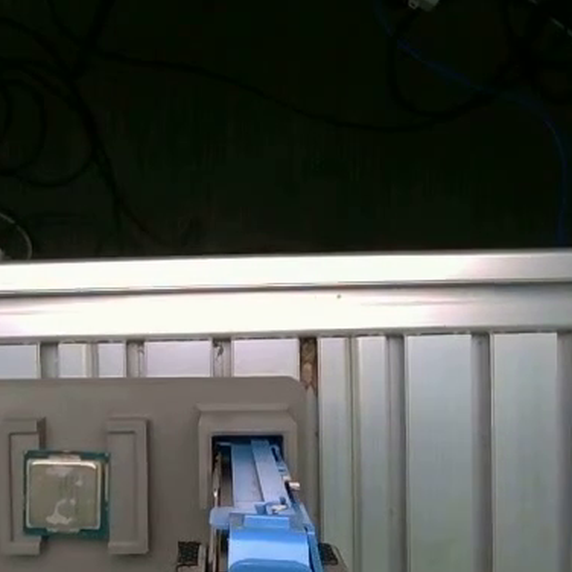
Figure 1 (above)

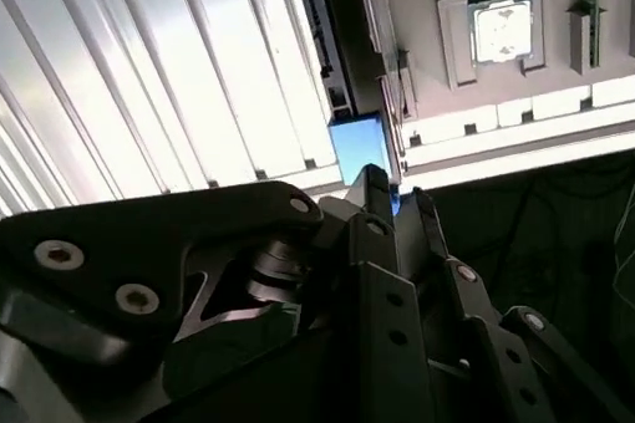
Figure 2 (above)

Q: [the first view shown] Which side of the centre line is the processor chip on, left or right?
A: left
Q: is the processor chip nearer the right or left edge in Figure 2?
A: right
